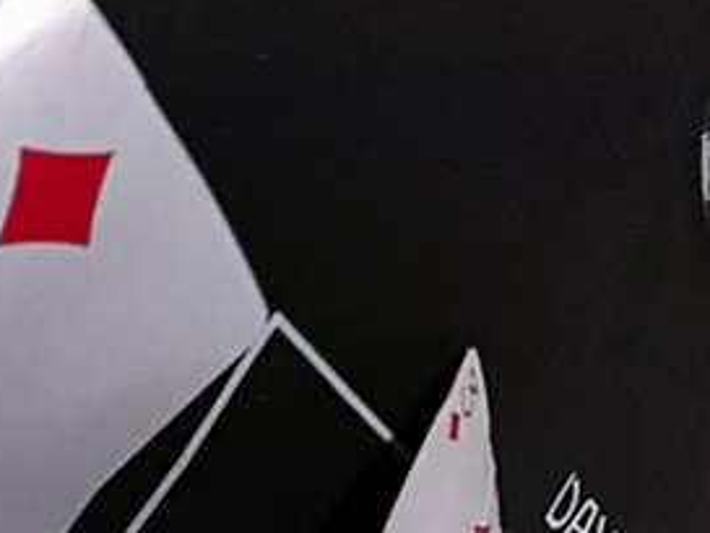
- depth reading for pixel (583,318): 162 millimeters.
- depth reading for pixel (92,523): 98 millimeters.
- nearer of pixel (183,302) and pixel (378,326): Pixel (183,302).
- distance camera to pixel (690,258): 188 millimeters.
- pixel (508,503) depth (from camera): 151 millimeters.
- pixel (583,318) to pixel (183,302) dist: 87 millimeters.
- spatial distance pixel (685,279) to pixel (690,258): 5 millimeters.
- pixel (685,279) depth from viewpoint: 187 millimeters.
